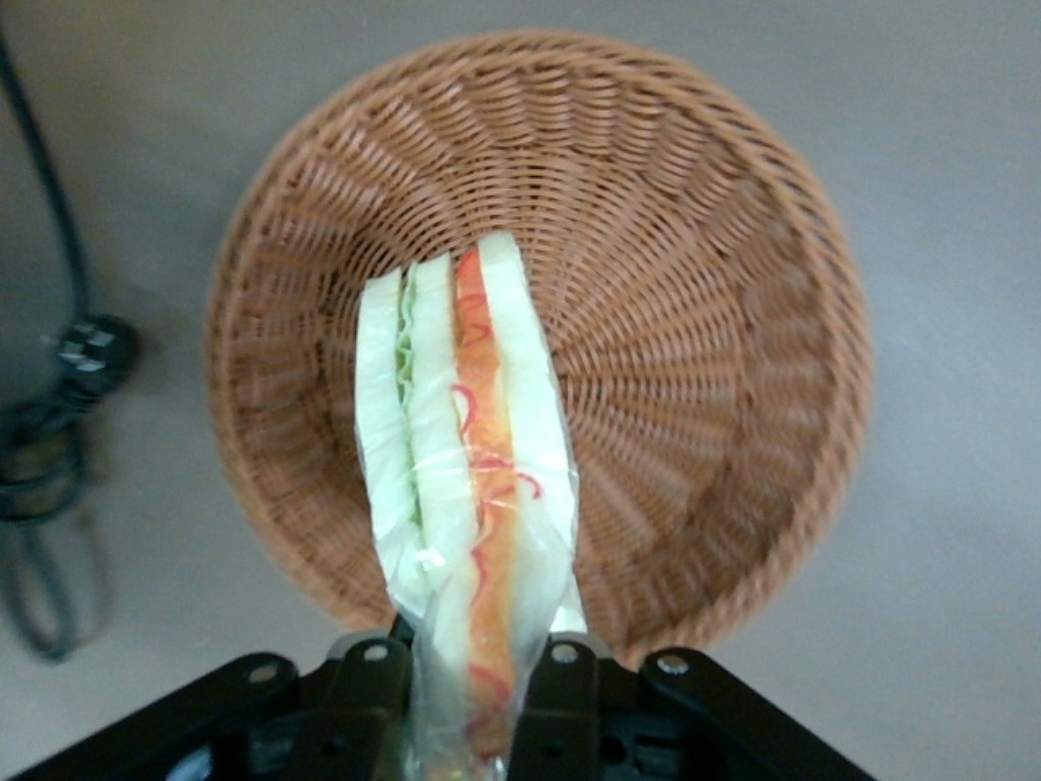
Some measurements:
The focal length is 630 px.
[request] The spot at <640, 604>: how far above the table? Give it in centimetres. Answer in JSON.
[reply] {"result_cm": 3.8}
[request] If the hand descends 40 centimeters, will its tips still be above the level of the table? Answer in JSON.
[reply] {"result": false}
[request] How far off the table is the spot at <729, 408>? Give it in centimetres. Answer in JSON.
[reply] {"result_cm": 1.6}
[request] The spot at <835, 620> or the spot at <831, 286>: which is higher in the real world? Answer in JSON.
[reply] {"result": "spot at <831, 286>"}
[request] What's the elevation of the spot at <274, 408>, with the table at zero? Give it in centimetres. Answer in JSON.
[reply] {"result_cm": 3.5}
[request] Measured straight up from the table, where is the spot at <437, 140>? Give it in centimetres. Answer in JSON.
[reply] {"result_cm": 2.3}
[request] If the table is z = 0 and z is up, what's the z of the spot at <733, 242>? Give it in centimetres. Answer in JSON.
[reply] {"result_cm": 2.4}
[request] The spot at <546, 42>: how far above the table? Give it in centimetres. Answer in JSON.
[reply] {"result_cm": 5.4}
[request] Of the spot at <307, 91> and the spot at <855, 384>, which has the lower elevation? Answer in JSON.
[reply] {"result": "spot at <307, 91>"}
